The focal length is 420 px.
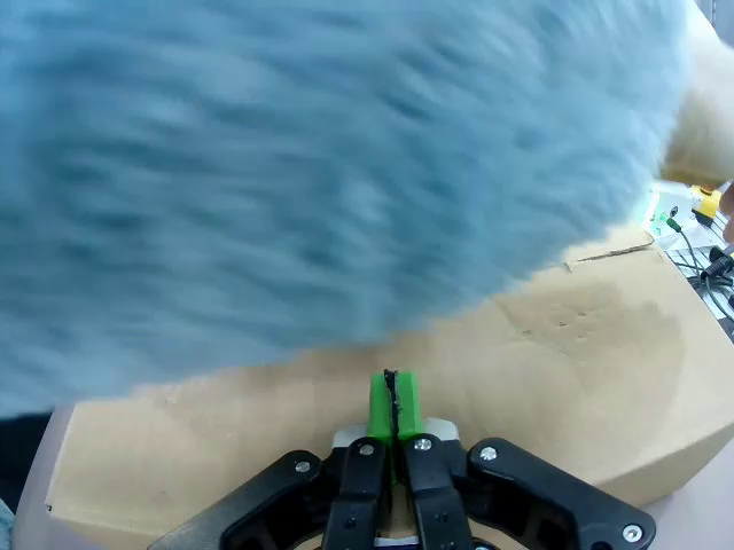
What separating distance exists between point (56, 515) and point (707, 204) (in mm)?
987

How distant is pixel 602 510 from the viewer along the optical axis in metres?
0.072

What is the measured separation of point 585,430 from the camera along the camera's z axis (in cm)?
13.4

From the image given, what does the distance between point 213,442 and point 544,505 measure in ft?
0.392

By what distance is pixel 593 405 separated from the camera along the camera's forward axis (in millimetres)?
142

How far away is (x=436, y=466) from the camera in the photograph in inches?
3.85

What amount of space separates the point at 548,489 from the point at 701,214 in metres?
0.862

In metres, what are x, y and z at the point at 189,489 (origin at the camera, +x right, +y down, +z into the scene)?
(-0.065, 0.077, 0.129)

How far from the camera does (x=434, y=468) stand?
3.83 inches

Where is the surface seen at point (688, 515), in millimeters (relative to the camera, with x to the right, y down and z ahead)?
(209, 152, 176)

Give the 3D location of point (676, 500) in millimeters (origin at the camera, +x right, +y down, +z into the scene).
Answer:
(202, 143, 187)

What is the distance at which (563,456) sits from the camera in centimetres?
12.7

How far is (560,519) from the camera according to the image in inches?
2.99

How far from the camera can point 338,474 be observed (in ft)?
0.339

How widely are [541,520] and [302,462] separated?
0.064 metres

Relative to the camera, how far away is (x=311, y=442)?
0.144 metres
